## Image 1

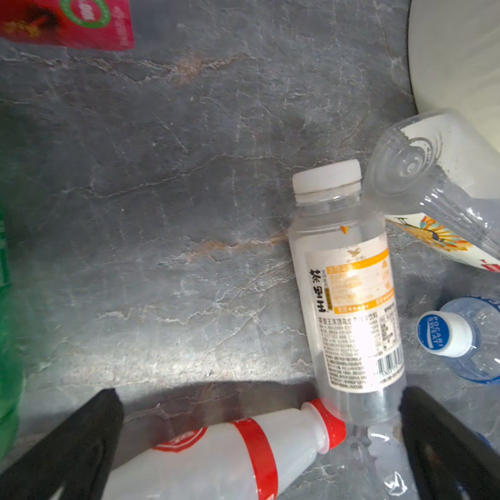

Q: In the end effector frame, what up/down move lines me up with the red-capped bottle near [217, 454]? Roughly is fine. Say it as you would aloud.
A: seventy-nine millimetres down
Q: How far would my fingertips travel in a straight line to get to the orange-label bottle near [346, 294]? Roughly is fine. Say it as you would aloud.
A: eighty-four millimetres
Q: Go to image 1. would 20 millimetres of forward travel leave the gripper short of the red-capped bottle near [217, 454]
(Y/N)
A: Y
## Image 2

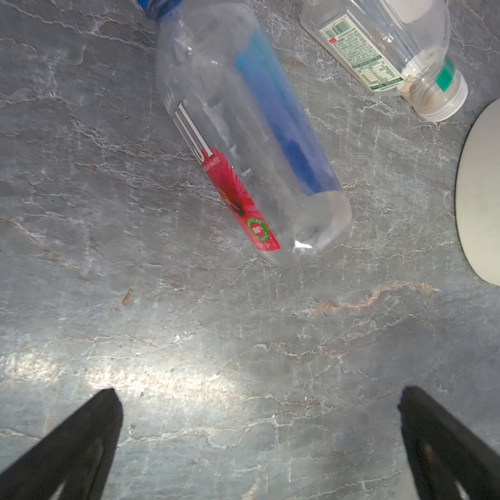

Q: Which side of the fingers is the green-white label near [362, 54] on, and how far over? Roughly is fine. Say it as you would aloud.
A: eighty-four millimetres to the right
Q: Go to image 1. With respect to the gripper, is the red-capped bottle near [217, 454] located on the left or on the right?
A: left
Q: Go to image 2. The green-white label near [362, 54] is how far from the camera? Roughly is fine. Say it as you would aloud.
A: two hundred ten millimetres
